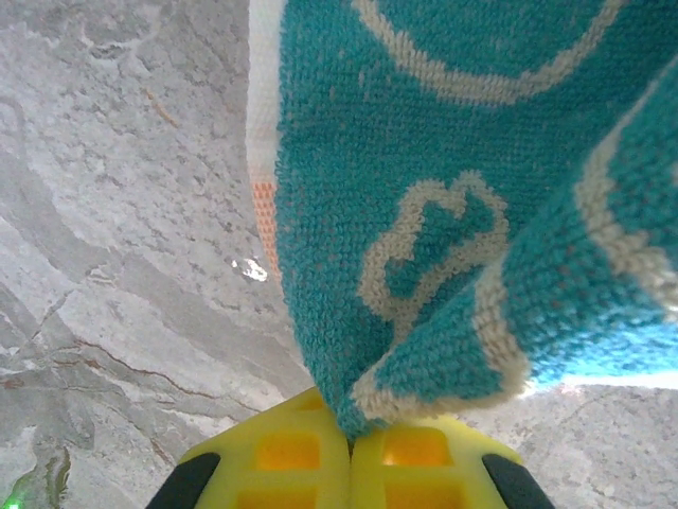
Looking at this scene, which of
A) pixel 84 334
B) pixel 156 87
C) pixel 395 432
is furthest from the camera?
pixel 84 334

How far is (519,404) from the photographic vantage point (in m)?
0.103

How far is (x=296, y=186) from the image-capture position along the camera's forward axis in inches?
3.30

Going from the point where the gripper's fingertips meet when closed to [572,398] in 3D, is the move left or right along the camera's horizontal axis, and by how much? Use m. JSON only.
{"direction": "right", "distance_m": 0.055}

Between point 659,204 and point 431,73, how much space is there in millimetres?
52

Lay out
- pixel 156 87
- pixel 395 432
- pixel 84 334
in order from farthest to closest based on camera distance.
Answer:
pixel 84 334, pixel 156 87, pixel 395 432

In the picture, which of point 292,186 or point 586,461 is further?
point 586,461

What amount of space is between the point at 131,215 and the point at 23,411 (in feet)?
0.249

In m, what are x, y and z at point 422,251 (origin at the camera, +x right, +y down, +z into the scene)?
(0.015, -0.001, 0.080)

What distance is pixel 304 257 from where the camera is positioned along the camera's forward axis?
81 mm

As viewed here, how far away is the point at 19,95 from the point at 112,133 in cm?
2.3

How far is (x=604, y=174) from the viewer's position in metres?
0.048

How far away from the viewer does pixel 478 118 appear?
0.271 feet

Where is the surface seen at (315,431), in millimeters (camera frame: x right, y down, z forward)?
(-5, 30, 71)

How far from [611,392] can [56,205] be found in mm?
144

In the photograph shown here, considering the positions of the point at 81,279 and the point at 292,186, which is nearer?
the point at 292,186

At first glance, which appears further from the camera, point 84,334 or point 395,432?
point 84,334

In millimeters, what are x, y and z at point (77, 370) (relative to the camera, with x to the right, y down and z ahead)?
(-76, 33, 117)

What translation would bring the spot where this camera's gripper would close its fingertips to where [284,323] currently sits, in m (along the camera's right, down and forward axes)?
(-0.016, -0.018, 0.012)

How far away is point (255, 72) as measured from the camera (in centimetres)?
8.5

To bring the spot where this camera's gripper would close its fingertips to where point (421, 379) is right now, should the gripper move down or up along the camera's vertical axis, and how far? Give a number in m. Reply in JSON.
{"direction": "up", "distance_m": 0.016}

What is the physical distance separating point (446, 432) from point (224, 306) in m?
0.062

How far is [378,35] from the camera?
0.081 metres

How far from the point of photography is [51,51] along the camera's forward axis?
0.092m

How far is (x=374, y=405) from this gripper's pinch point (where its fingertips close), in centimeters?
2.7

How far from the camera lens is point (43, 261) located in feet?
0.354

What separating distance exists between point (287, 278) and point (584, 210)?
0.053m
